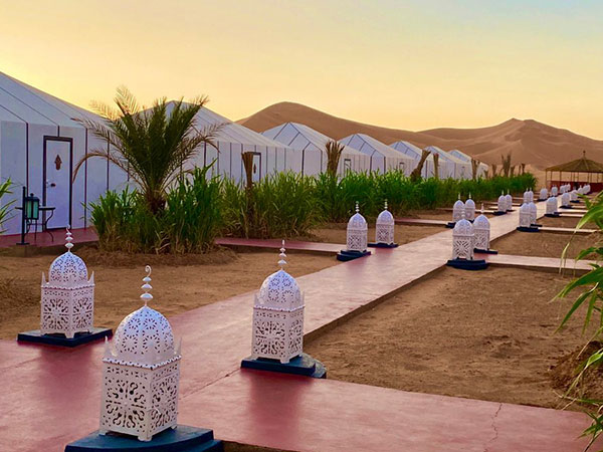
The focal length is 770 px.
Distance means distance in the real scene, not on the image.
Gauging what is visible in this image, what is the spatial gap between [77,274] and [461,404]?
10.9 ft

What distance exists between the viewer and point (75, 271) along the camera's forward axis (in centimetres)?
639

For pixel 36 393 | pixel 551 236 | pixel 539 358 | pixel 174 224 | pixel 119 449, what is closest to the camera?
pixel 119 449

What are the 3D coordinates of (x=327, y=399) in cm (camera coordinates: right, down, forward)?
(16, 111, 495)

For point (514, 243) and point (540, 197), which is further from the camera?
point (540, 197)

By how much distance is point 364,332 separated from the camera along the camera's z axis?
295 inches

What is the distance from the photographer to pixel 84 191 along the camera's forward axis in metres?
17.4

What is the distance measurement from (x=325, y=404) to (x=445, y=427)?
807 millimetres

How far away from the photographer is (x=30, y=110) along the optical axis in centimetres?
1622

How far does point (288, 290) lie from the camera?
566 cm

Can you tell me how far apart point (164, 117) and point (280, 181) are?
3.99 m

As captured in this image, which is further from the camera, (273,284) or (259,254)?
(259,254)

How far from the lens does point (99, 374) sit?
5.44m

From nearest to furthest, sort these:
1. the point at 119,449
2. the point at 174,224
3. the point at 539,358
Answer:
the point at 119,449, the point at 539,358, the point at 174,224

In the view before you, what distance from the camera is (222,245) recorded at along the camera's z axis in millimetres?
14729

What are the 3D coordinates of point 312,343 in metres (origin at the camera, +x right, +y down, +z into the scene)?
(0.10, 1.05, 6.95)

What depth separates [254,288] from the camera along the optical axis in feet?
33.1

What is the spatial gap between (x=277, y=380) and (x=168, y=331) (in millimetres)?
1494

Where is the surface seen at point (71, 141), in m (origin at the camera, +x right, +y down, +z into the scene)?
(-4.93, -1.82, 16.75)

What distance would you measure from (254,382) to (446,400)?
131 cm

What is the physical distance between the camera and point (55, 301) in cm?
639

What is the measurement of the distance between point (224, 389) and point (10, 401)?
1.32 m

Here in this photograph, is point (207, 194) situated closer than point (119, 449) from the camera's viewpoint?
No
